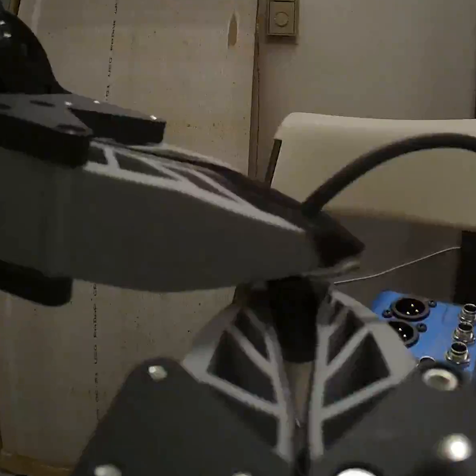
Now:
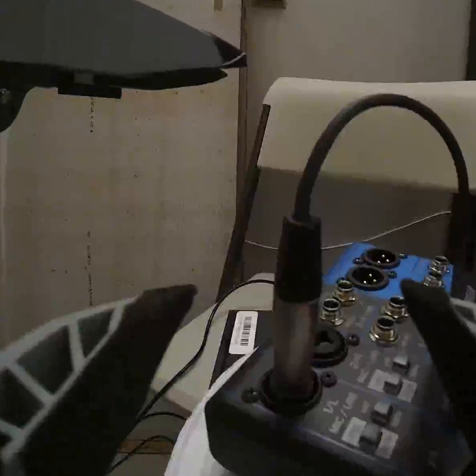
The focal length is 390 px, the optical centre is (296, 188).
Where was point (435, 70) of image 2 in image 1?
[444, 108]
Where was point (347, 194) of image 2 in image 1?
[355, 228]
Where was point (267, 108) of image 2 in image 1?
[278, 142]
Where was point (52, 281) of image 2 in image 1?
[57, 311]
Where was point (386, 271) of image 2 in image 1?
[416, 324]
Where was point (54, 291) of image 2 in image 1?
[59, 321]
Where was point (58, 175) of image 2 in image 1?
hidden
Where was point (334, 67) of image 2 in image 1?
[345, 102]
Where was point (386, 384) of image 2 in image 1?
moved
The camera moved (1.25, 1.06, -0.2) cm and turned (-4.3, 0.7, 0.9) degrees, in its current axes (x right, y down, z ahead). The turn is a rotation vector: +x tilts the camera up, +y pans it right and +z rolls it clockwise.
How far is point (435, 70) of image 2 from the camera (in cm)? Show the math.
Match in image 1: (444, 108)
Lens distortion: small
With the camera's turn undone = (444, 108) rotated by (4.3, -0.7, -0.9) degrees = (440, 75)
Disparity in x = 440 - 435 = 5 px, too small to triangulate
Depth: about 103.1 cm
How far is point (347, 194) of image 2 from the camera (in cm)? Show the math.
Match in image 1: (355, 228)
Lens distortion: small
With the camera's turn undone = (355, 228) rotated by (4.3, -0.7, -0.9) degrees = (350, 198)
Disparity in y = 198 - 194 = 4 px, too small to triangulate
Depth: about 110.2 cm
